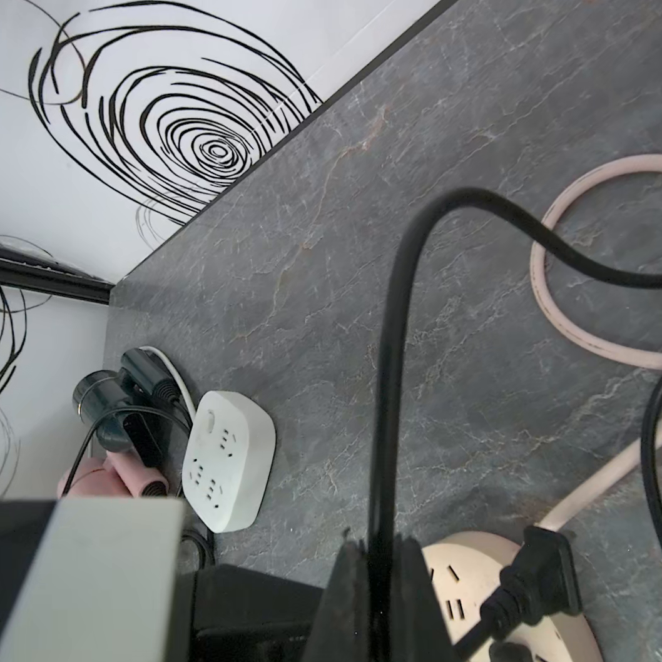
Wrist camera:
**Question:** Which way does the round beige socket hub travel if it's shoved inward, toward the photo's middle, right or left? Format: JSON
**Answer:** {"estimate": "left"}

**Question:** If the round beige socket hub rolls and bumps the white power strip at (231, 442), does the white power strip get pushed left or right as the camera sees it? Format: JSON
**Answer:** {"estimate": "left"}

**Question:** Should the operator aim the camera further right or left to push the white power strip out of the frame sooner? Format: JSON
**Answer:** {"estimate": "right"}

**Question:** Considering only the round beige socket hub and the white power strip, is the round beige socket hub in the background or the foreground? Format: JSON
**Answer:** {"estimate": "the foreground"}

